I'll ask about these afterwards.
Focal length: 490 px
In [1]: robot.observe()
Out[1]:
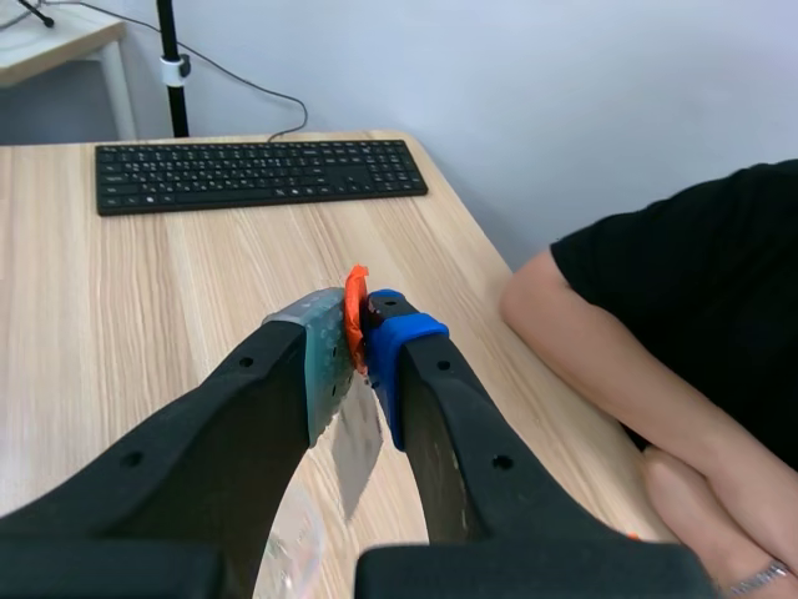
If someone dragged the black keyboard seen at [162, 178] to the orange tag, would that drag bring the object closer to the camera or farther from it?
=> closer
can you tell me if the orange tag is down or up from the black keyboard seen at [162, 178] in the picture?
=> down
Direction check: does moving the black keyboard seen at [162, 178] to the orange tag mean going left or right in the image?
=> right
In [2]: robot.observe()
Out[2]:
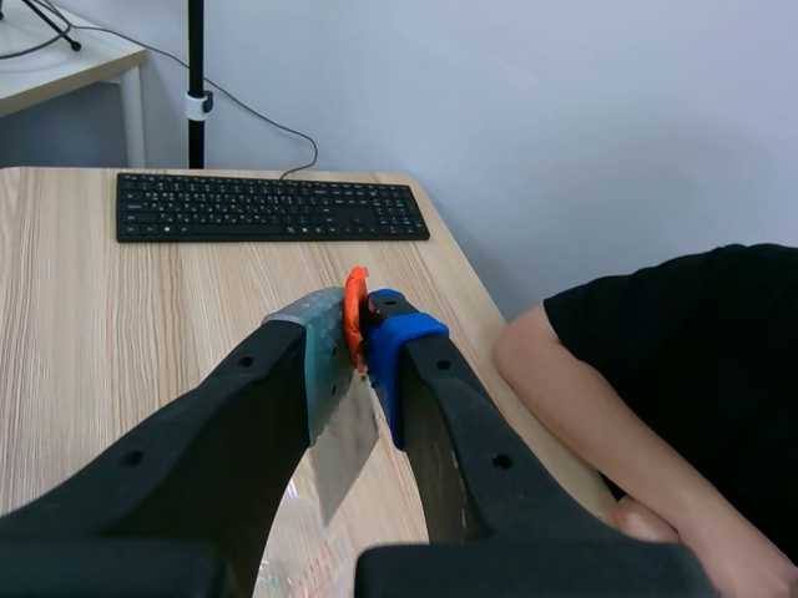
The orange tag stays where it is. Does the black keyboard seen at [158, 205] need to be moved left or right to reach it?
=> right
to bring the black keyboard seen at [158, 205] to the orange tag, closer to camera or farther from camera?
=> closer
